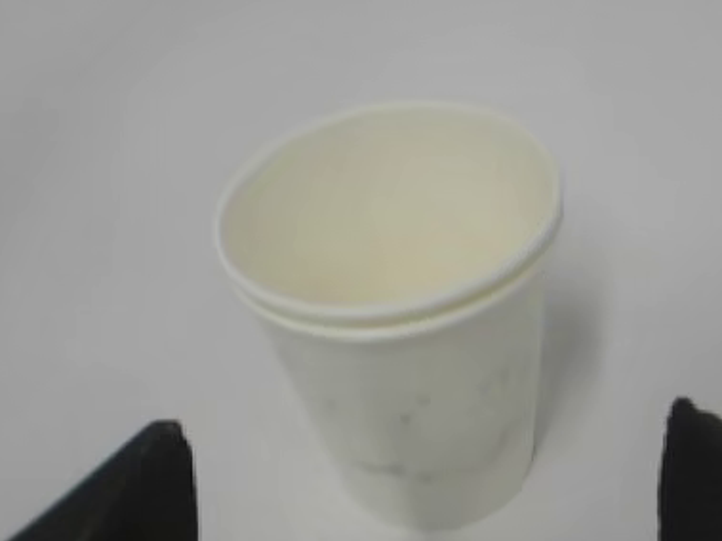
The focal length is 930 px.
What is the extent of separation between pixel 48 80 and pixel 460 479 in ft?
1.056

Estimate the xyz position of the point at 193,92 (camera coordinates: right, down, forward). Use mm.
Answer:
(-73, -78, 418)

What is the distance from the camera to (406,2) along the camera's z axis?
0.453 m

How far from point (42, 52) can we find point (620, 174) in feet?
0.989

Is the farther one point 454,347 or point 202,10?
point 202,10

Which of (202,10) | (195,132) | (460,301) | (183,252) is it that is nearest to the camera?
(460,301)

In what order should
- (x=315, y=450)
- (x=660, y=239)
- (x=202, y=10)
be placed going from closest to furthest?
(x=315, y=450) → (x=660, y=239) → (x=202, y=10)

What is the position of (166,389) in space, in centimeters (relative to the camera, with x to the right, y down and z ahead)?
(-5.6, 3.5, 27.8)

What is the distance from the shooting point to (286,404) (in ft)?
0.866

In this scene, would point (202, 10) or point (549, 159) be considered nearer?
point (549, 159)

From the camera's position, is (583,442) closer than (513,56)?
Yes

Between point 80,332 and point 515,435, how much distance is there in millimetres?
156

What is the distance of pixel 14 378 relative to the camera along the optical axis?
294 mm

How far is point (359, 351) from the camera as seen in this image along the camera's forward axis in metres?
0.174

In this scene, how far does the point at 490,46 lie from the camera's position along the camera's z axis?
40.5cm

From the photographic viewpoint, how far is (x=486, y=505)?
221 mm

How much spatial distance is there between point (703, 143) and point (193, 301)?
0.602 feet

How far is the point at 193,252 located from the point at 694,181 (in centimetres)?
17.2

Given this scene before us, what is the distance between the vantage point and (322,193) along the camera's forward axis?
0.218 meters

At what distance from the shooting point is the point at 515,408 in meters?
0.205

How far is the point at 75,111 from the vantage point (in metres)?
0.423

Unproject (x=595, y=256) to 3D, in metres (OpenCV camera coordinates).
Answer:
(0.073, -0.004, 0.288)

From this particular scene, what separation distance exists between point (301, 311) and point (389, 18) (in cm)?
30.1
